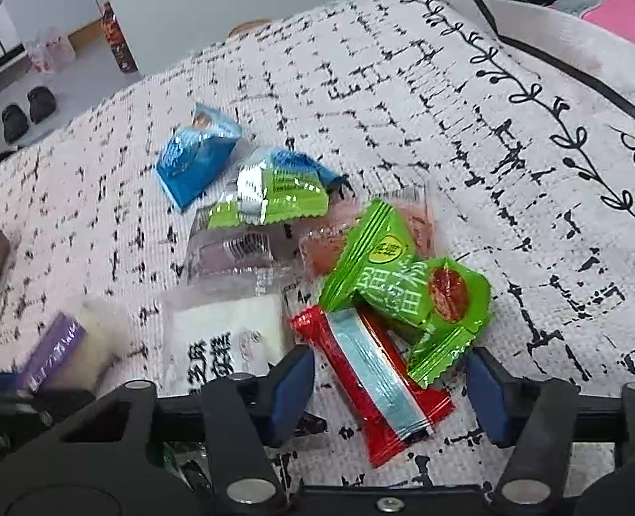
Question: Tell me how far into the scene the spot at (x=514, y=313) sits, measured from the camera.
Answer: I'd estimate 158 mm.

Question: What's the range from the camera to the spot at (x=358, y=96)?
Answer: Close to 281 mm.

Question: how far the spot at (x=281, y=298) from the spot at (x=224, y=433)
Answer: roughly 119 mm

Question: The spot at (x=224, y=433) — depth?
Answer: About 75 mm.

Question: Tell me which of the spot at (x=190, y=184) and the spot at (x=281, y=298) is more distant from the lens.
Answer: The spot at (x=190, y=184) lies farther out.

Question: What's the depth to the spot at (x=177, y=294)?
Answer: It's roughly 226 mm from the lens.

Question: Estimate the distance from the camera to the spot at (x=410, y=469).
Answer: Roughly 143 mm from the viewpoint.

